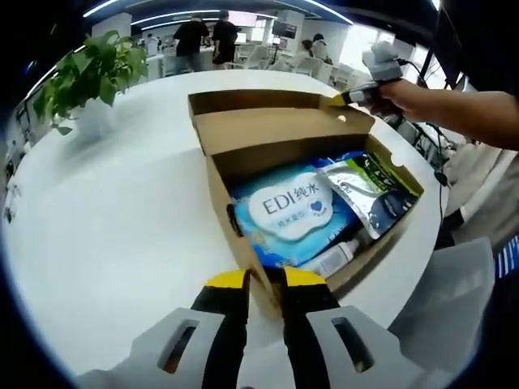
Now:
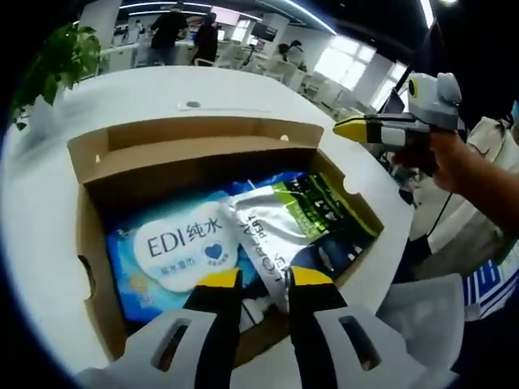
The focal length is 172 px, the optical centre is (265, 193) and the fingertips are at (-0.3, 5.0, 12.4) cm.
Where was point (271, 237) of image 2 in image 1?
[354, 192]
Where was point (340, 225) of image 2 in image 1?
[394, 187]
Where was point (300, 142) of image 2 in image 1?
[355, 129]
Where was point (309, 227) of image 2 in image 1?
[375, 187]
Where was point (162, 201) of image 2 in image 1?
[268, 173]
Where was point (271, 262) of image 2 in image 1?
[359, 208]
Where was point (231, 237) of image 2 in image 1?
[326, 196]
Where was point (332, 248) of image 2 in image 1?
[393, 201]
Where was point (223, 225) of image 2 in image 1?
[319, 188]
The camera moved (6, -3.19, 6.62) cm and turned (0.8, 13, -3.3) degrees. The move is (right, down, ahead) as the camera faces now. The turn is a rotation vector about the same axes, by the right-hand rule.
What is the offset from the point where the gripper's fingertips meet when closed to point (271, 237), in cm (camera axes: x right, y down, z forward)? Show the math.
In image 1: (354, 192)
Lens distortion: small
With the camera's turn undone = (354, 192) rotated by (-0.8, -13, 3.3) degrees = (309, 198)
Disparity in y = 198 − 237 = -39 px
Pixels from centre = 198 − 193 = 5 px
Depth = (focal length × move down − pixels from centre × move ahead) ÷ disparity = (172 × (-3.19) − 5 × 6.62) ÷ (-39) = (-548.68 − 33.1) ÷ (-39) = -581.78 ÷ (-39) = 14.9 cm
Right of the camera = (x − centre x) × depth ÷ focal length = (271 − 265) × 14.9 ÷ 172 = 0.5 cm
Down from the camera = (y − centre y) × depth ÷ focal length = (237 − 193) × 14.9 ÷ 172 = 3.8 cm
Offset = (right, down, depth) − fingertips = (0.5, 3.8, 14.9) − (-0.3, 5.0, 12.4) = (0.8, -1.2, 2.5) cm
Would closing now pinch that exact spot? no
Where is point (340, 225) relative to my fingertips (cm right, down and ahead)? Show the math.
In image 1: (394, 187)
Lens distortion: too large to triangulate
Depth ≈ 18.0 cm
Right of the camera ≈ 8.6 cm
Down from the camera ≈ 3.7 cm
Offset = (right, down, depth) − fingertips = (8.6, 3.7, 18.0) − (-0.3, 5.0, 12.4) = (8.9, -1.3, 5.6) cm
Would closing now pinch that exact spot? no
